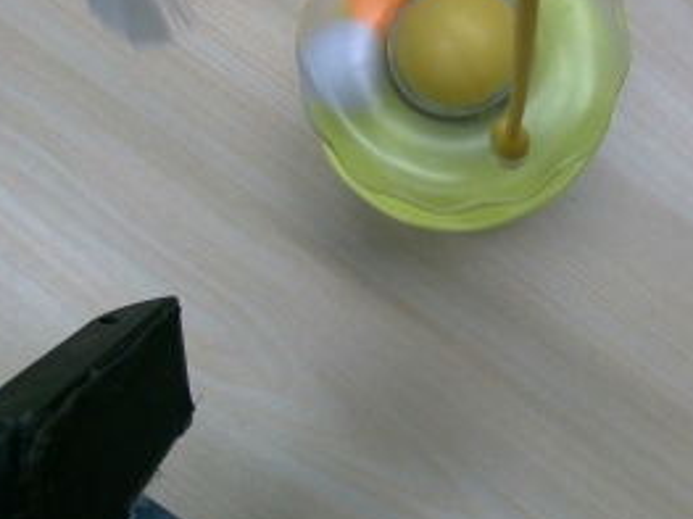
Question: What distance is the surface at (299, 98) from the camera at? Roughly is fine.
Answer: 204 mm

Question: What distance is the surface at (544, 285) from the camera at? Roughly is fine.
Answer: 195 mm

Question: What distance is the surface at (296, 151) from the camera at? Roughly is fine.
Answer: 204 mm

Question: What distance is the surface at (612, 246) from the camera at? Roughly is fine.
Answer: 193 mm

